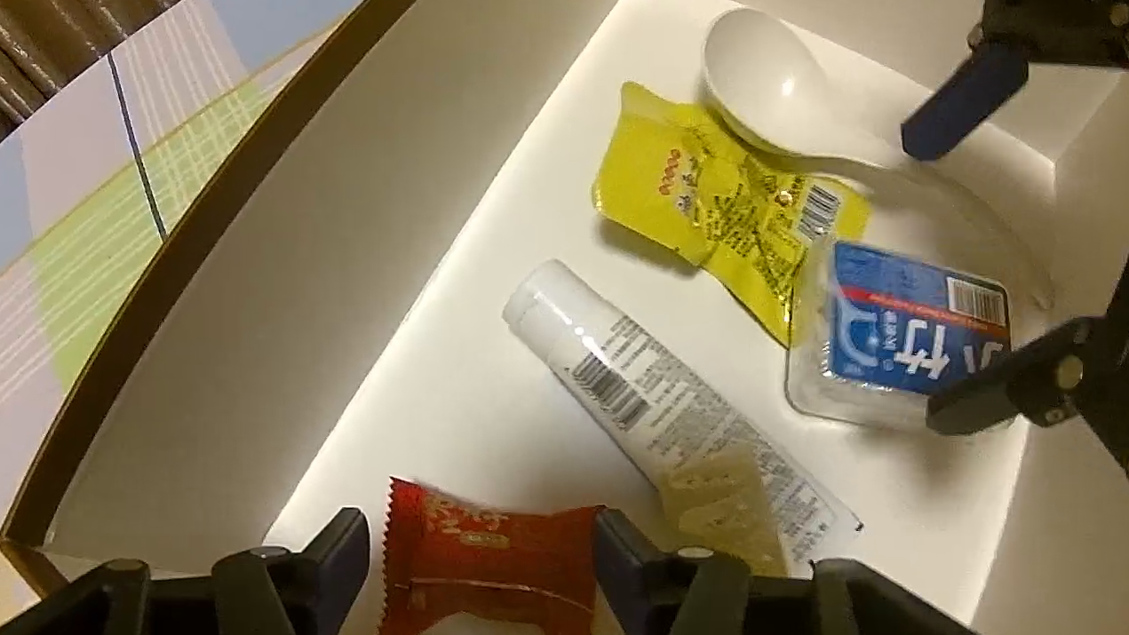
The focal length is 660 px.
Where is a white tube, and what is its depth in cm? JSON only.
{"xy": [656, 400], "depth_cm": 20.0}
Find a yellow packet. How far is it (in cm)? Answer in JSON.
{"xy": [727, 206], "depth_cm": 21.9}
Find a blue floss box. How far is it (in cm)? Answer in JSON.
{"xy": [908, 339], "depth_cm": 18.3}
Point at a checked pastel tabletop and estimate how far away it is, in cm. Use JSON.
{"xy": [77, 170], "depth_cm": 30.6}
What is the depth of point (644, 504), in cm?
20.9
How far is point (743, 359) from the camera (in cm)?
22.2
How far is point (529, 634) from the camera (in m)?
0.201
